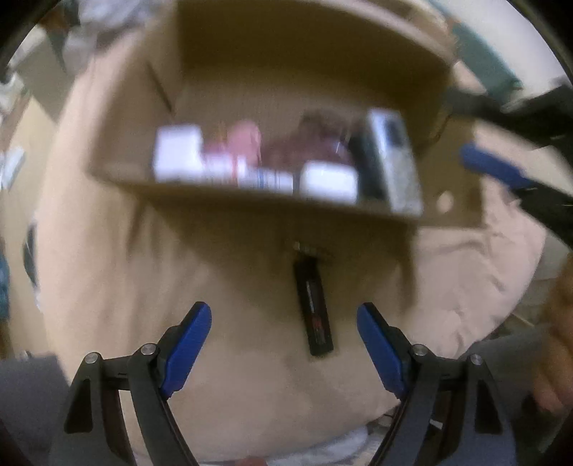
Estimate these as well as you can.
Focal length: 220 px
the thin black stick at column 313, row 308 width (real): 2.1 centimeters
the thin black stick at column 313, row 308 depth: 16.8 centimeters
